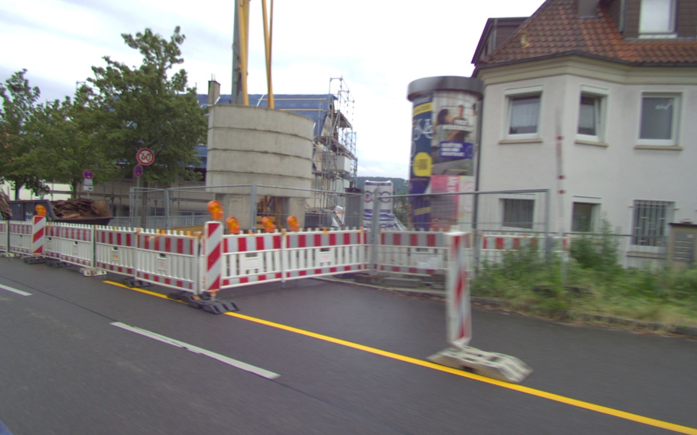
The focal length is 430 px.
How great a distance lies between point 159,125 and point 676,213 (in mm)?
17464

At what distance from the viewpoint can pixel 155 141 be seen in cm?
1749

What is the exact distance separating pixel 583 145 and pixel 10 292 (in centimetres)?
1373

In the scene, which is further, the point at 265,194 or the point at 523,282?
the point at 265,194

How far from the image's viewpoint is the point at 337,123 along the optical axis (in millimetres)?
26503

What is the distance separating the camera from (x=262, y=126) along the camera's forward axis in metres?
11.6

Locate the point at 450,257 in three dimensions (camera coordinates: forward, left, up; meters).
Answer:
(4.14, -0.96, -0.37)

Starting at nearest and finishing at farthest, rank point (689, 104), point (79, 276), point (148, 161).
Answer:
point (79, 276)
point (689, 104)
point (148, 161)

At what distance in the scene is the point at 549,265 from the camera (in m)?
7.15

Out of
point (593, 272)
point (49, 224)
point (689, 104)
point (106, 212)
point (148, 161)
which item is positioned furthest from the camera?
point (148, 161)

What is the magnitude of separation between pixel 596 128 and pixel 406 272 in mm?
7581

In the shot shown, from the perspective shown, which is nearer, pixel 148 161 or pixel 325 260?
pixel 325 260

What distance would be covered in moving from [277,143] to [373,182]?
6059 mm

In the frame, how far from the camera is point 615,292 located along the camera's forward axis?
21.5 ft

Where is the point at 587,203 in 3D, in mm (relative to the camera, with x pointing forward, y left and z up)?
(12237, -6588, 386)

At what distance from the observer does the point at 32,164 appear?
18.6 metres

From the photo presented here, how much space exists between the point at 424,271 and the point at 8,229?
42.9ft

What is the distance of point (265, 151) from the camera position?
1162 cm

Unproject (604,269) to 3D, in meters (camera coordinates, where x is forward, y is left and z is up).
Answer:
(7.21, -4.13, -0.81)

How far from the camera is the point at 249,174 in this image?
11.5m

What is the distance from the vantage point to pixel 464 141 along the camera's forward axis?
8.72 m

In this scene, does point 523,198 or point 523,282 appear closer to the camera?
point 523,282

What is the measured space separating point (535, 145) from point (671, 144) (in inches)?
145
